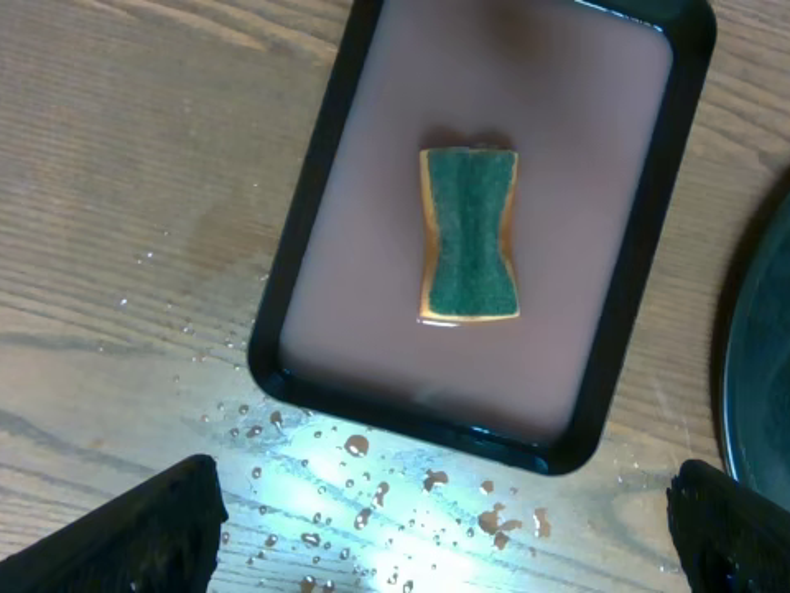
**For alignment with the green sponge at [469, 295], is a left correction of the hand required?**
no

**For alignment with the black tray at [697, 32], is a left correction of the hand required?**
no

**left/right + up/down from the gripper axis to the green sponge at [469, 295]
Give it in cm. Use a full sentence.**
To center the green sponge at [469, 295] on the tool axis, the gripper moves 1 cm to the right and 5 cm down.

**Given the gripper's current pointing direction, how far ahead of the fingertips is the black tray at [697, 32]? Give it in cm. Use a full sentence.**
The approach-axis offset between the TCP and the black tray at [697, 32] is 28 cm.

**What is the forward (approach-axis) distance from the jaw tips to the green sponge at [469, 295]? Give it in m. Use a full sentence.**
The green sponge at [469, 295] lies ahead of the gripper tips, along the gripper axis, by 0.19 m.

